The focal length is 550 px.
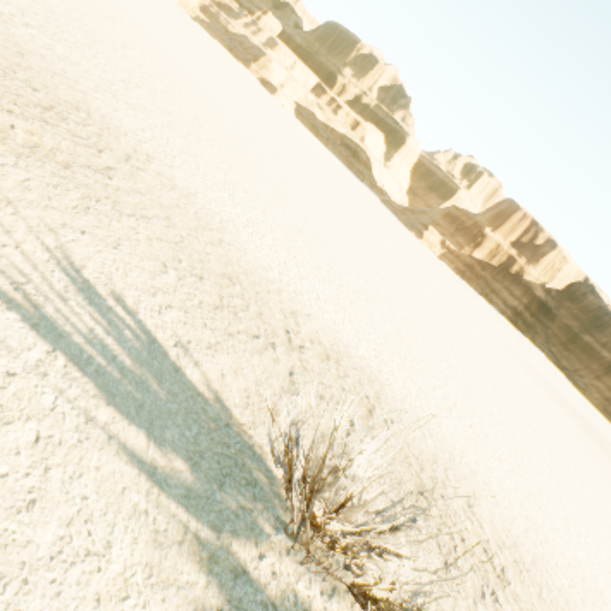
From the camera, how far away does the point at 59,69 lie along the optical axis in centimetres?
894

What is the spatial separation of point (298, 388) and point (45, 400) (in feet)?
11.8

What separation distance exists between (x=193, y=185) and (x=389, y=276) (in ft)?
45.3

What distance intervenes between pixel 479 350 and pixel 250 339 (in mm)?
22286

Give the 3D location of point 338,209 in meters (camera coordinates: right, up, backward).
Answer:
(1.61, 5.08, -28.34)

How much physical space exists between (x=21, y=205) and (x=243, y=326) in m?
2.90

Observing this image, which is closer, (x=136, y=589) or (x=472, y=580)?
(x=136, y=589)

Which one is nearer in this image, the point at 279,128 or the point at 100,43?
the point at 100,43

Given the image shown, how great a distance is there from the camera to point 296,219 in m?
15.9

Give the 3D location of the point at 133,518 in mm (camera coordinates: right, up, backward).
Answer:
(-1014, -1231, -3248)

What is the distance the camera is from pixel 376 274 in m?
19.8

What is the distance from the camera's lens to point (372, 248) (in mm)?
25970

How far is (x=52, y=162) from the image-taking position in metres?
5.97

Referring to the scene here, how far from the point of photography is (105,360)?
4.12 meters

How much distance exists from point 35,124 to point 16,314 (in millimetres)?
3756

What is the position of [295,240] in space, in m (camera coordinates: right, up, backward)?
(-0.29, 1.64, -13.34)

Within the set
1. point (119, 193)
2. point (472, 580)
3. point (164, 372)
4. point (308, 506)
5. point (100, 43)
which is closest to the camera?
point (308, 506)

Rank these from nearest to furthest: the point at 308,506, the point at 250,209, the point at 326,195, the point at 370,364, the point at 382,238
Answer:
the point at 308,506
the point at 370,364
the point at 250,209
the point at 326,195
the point at 382,238

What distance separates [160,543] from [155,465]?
1.85ft

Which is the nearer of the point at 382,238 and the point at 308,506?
the point at 308,506

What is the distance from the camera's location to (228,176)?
1303cm

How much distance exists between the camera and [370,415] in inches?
310

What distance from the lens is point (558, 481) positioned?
51.1 feet
